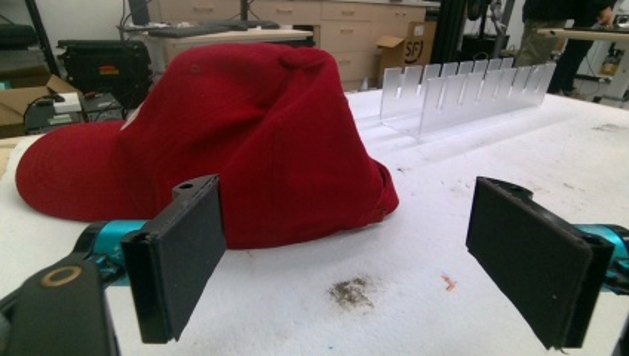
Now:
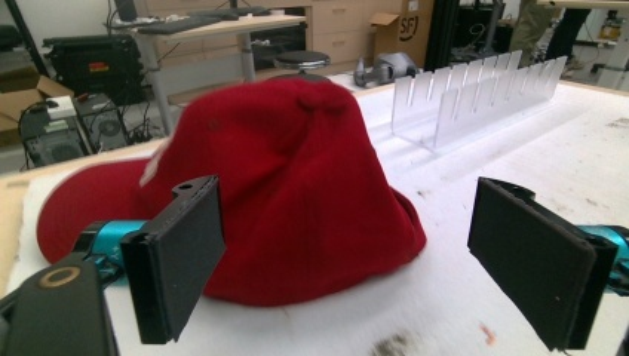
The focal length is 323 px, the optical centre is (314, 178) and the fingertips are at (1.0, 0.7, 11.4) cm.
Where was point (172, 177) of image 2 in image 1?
[152, 119]
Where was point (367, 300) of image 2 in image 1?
[332, 249]
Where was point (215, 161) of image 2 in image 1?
[193, 103]
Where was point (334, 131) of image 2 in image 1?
[311, 86]
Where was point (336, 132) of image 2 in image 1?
[312, 88]
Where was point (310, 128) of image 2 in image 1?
[289, 84]
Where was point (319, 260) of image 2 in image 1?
[285, 201]
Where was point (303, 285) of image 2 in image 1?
[268, 227]
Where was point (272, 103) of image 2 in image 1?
[254, 58]
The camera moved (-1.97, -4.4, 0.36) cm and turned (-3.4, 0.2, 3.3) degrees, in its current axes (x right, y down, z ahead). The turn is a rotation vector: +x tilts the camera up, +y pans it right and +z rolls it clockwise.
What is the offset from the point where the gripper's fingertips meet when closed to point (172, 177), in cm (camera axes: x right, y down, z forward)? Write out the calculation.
Match in image 1: (152, 119)
Lens distortion: small
With the camera's turn undone = (152, 119) rotated by (3.4, -0.2, -3.3) degrees = (145, 108)
Parallax in y = 108 - 177 = -69 px
Pixels from centre = 108 - 178 = -70 px
Depth = (focal length × move down - pixels from centre × move ahead) / parallax = (323 × (-4.4) - (-70) × 0.36) / (-69) = (-1421.2 - (-25.2)) / (-69) = -1396 / (-69) = 20.2 cm
Right of the camera = (x - centre x) × depth / focal length = (172 - 314) × 20.2 / 323 = -8.9 cm
Down from the camera = (y - centre y) × depth / focal length = (177 - 178) × 20.2 / 323 = -0.1 cm
Offset = (right, down, depth) - fingertips = (-8.9, -0.1, 20.2) - (1.0, 0.7, 11.4) = (-9.9, -0.8, 8.8) cm
Between the fingers? no
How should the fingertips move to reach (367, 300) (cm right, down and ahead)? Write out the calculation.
Match in image 1: (332, 249)
Lens distortion: small
With the camera's turn undone = (332, 249) rotated by (3.4, -0.2, -3.3) degrees = (334, 228)
Parallax in y = 228 - 300 = -72 px
Pixels from centre = 228 - 178 = 50 px
Depth = (focal length × move down - pixels from centre × move ahead) / parallax = (323 × (-4.4) - 50 × 0.36) / (-72) = (-1421.2 - 18) / (-72) = -1439.2 / (-72) = 20.0 cm
Right of the camera = (x - centre x) × depth / focal length = (367 - 314) × 20.0 / 323 = 3.3 cm
Down from the camera = (y - centre y) × depth / focal length = (300 - 178) × 20.0 / 323 = 7.6 cm
Offset = (right, down, depth) - fingertips = (3.3, 7.6, 20.0) - (1.0, 0.7, 11.4) = (2.3, 6.9, 8.6) cm
Between the fingers? no
